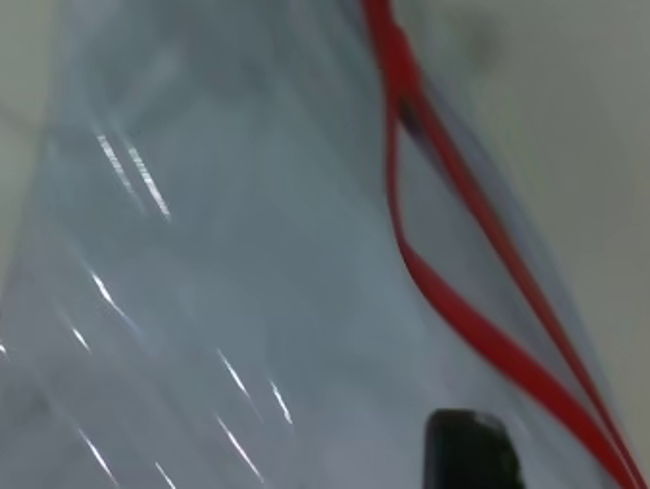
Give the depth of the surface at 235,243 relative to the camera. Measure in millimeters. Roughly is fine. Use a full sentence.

The distance between the lens and the surface at 235,243 is 376 mm.

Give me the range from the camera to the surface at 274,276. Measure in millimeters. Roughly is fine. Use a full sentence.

Relative to the camera, the surface at 274,276 sits at a depth of 369 mm.

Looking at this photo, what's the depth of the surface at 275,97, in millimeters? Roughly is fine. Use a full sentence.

Along the camera's viewing axis, the surface at 275,97 is 395 mm out.

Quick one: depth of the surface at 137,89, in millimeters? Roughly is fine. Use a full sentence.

In this image, the depth of the surface at 137,89 is roughly 404 mm.

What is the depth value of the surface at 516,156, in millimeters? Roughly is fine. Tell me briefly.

The depth of the surface at 516,156 is 378 mm.

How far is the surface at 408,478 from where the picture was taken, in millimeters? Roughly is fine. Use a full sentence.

The estimated depth of the surface at 408,478 from the camera is 339 mm.

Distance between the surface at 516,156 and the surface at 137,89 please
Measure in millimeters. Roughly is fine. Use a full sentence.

The segment joining the surface at 516,156 and the surface at 137,89 has a length of 132 mm.

